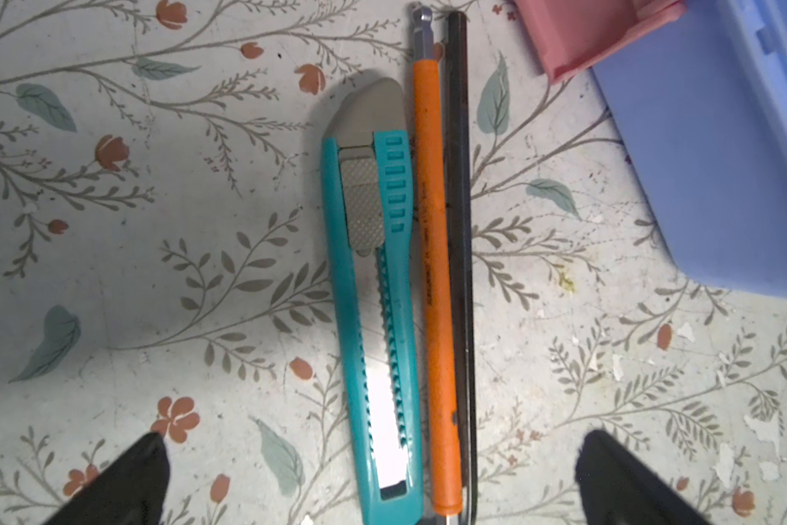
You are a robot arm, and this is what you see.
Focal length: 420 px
Input: Scanning the photo from top to bottom, which of the orange-sleeved hex key at column 436, row 262 or the pink latch at column 584, row 7 would you reach last?
Output: the orange-sleeved hex key
Input: Scanning the photo bottom row first and moving up, which gets encountered earlier, the black hex key at column 458, row 227 or the pink latch at column 584, row 7?
Output: the black hex key
Input: Pushing it toward the image centre, which direction does the pink latch at column 584, row 7 go: left or right?
Output: left
Input: Pushing the orange-sleeved hex key at column 436, row 262 over toward the pink latch at column 584, row 7: left or right, camera view?
Output: right
